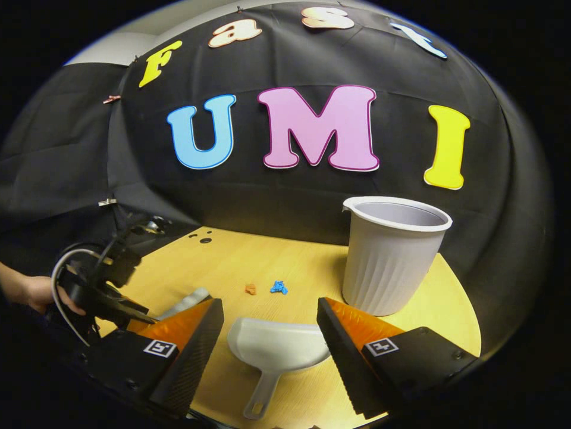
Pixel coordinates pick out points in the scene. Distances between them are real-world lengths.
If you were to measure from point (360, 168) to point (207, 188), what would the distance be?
536mm

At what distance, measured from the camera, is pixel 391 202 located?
1.292ft

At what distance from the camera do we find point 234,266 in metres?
0.551

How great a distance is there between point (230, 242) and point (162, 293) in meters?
0.353

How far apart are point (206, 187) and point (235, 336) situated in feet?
1.898

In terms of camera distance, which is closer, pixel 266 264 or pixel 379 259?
pixel 379 259

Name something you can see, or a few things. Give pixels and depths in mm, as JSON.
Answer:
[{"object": "bin", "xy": [392, 256], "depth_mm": 266}, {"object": "dustpan", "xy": [276, 349], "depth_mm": 259}]

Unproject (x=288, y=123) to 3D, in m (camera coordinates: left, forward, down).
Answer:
(-0.014, 0.486, -0.295)

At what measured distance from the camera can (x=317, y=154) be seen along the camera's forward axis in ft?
1.663

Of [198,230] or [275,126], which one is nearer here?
[275,126]

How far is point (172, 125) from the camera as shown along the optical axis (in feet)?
1.848

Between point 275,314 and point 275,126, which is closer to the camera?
point 275,314

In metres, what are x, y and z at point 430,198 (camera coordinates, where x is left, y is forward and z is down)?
(-0.438, 0.446, -0.056)

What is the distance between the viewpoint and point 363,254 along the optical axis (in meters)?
0.315

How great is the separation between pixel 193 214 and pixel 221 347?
2.129ft

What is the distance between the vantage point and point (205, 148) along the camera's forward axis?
0.587 metres

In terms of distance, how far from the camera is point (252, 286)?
0.443 meters

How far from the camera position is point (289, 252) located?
0.636 metres
